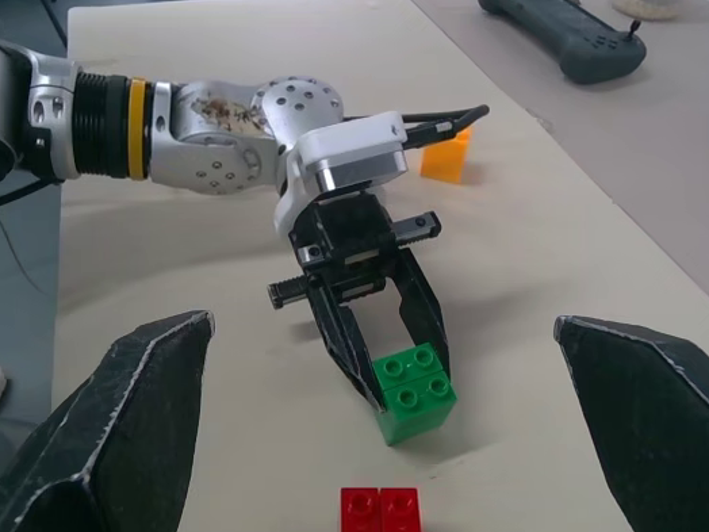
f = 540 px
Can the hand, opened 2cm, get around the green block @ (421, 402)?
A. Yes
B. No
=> B.
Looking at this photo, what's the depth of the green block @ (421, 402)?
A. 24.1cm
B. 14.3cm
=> A.
